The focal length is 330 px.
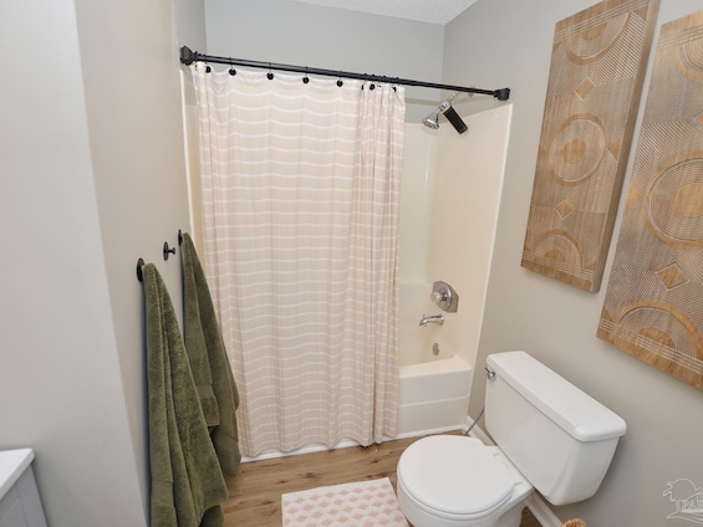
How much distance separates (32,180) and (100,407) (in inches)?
19.6

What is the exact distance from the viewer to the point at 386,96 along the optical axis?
1.52 meters

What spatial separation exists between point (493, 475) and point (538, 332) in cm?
62

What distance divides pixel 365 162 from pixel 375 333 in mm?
879

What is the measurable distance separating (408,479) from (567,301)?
0.93m

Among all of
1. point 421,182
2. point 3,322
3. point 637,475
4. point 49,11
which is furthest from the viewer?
point 421,182

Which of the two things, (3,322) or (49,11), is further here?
(3,322)

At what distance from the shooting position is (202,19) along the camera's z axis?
171cm

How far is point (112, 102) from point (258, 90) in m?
0.81

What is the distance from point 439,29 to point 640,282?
6.36ft

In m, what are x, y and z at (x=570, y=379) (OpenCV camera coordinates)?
(0.87, 0.46, 1.34)

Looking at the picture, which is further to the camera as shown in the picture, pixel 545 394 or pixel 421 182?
pixel 421 182

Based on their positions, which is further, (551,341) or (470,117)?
(470,117)

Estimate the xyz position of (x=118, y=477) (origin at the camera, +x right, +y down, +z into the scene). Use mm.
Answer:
(-567, 521, 791)

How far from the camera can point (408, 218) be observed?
237cm

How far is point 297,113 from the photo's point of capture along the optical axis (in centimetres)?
145

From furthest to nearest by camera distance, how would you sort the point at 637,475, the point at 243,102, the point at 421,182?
the point at 421,182 > the point at 243,102 > the point at 637,475

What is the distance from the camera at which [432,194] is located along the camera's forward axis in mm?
2347

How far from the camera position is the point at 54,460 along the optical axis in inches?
29.3

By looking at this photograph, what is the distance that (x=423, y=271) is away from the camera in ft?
8.20

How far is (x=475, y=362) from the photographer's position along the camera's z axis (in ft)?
6.36

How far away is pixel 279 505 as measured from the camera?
1560 mm

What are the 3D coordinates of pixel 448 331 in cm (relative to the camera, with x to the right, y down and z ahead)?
(63, 44, 217)
